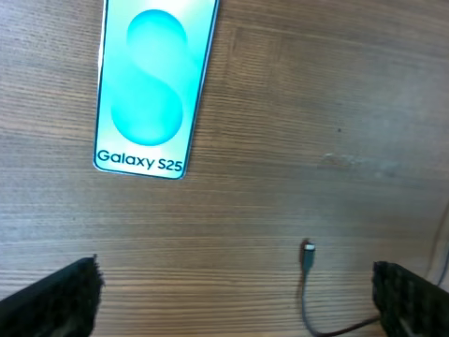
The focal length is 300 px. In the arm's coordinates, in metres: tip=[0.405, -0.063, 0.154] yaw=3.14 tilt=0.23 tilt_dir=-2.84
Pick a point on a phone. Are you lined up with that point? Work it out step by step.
Phone: at (158, 31)
Going straight down, the gripper lands at: (196, 134)
Error right in the image ≈ -0.023 m
Error up in the image ≈ 0.076 m
Image right, in the arm's axes = (cos(yaw), sin(yaw)) = (cos(3.14), sin(3.14)) = (-1.000, 0.002)
Image up, in the arm's axes = (-sin(yaw), cos(yaw)) = (-0.002, -1.000)
Move = error right × image right + error up × image up = -0.023 × (-1.000, 0.002) + 0.076 × (-0.002, -1.000) = (0.023, -0.076) m
Goal = tip + move = (0.405, -0.063) + (0.023, -0.076) = (0.428, -0.139) m
Length of the move = √(0.023² + (-0.076)²) = 0.079 m
Lined up (within 0.02 m)? 0.079 ≥ 0.02, so no
